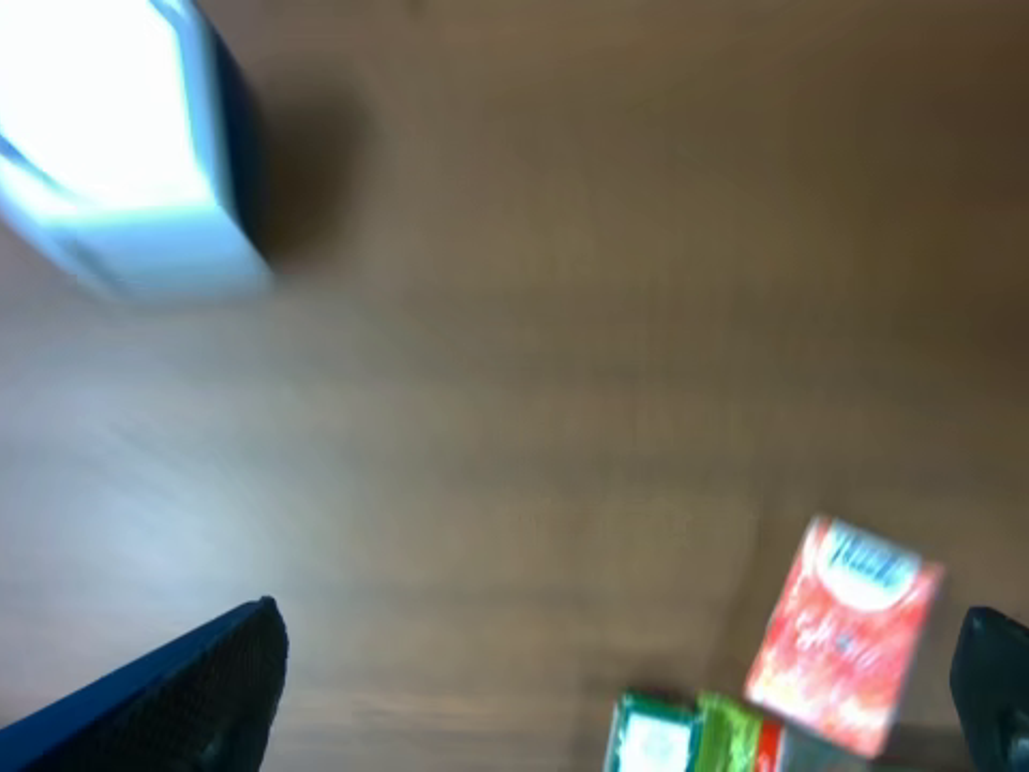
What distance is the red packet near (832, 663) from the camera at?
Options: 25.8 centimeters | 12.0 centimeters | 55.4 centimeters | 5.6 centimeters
25.8 centimeters

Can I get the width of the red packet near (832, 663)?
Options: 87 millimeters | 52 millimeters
52 millimeters

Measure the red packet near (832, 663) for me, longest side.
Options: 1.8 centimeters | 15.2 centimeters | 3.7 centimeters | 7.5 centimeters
7.5 centimeters

